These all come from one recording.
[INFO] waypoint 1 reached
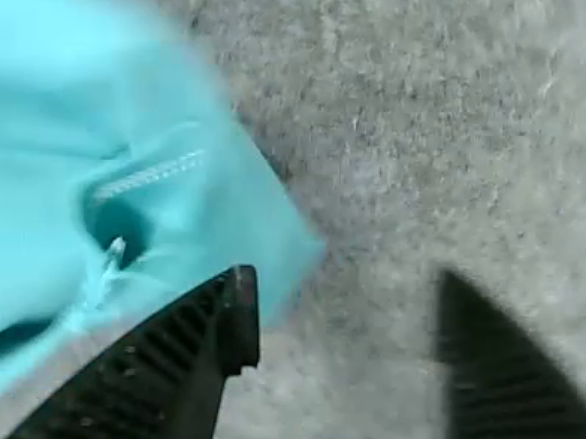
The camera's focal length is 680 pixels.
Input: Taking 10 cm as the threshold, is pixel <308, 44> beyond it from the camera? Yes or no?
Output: Yes
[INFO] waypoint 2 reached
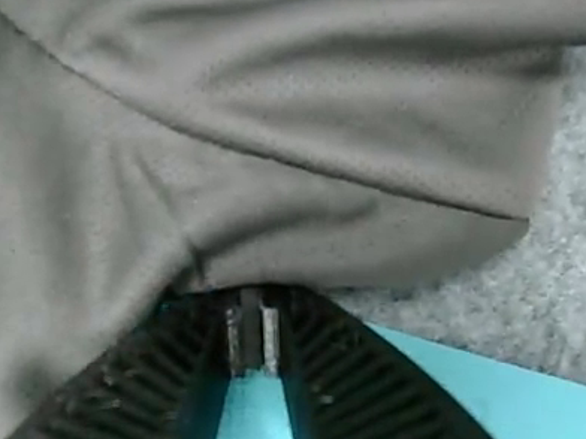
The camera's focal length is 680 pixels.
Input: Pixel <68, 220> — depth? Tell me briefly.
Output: Approximately 13.4 cm.
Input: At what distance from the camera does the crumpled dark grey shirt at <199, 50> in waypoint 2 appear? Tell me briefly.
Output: 12.7 cm from the camera.
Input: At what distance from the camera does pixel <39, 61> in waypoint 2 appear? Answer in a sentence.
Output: The camera is 13.0 cm from pixel <39, 61> in waypoint 2.
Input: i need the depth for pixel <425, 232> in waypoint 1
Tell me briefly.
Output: Approximately 24.4 cm.
